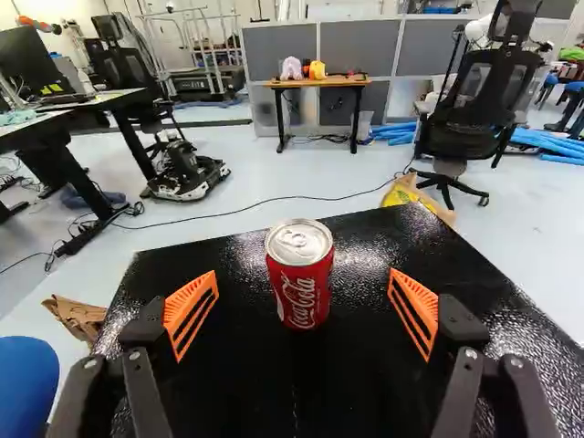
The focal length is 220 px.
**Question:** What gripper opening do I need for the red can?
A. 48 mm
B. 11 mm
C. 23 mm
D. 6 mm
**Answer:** A. 48 mm

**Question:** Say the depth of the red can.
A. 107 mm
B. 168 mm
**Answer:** B. 168 mm

